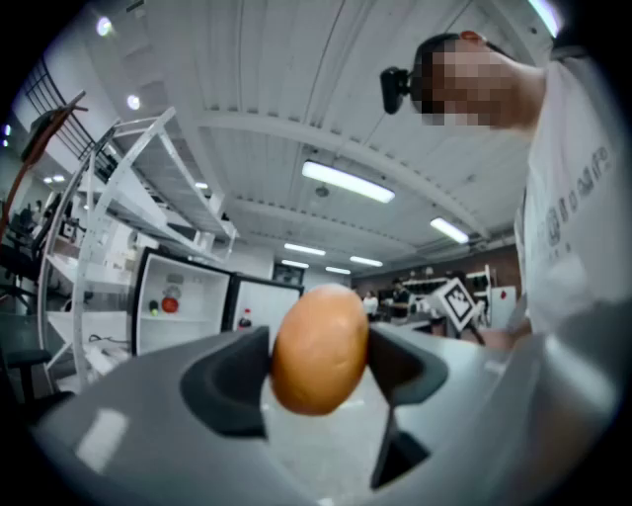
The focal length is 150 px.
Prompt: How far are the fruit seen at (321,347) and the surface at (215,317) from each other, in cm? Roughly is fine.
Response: ~81 cm

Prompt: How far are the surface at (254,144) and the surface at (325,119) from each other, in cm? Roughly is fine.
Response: ~99 cm

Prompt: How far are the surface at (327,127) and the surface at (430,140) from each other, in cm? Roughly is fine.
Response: ~114 cm

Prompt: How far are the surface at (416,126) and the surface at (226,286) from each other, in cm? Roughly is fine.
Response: ~210 cm

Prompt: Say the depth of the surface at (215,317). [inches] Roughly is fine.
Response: 25 in from the camera.

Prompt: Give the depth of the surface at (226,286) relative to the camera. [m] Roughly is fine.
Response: The camera is 0.66 m from the surface at (226,286).

